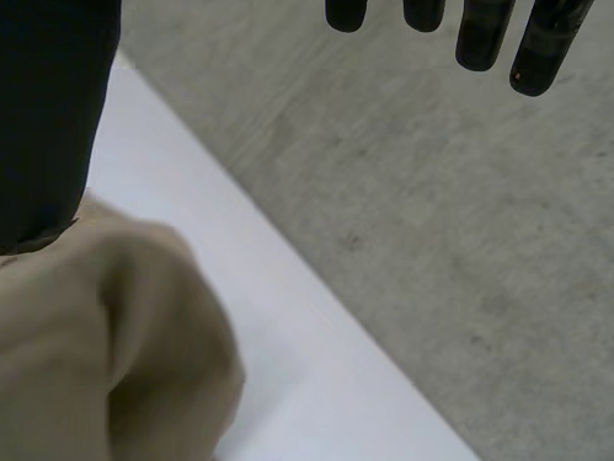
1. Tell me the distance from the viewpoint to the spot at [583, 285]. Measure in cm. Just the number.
56.2
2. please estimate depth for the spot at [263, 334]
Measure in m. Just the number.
0.501
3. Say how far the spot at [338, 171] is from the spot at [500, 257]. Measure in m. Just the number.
0.236
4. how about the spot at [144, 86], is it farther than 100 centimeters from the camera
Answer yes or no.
No.
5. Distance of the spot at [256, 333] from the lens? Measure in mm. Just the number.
494
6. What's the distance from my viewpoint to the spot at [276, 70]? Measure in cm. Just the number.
67.4
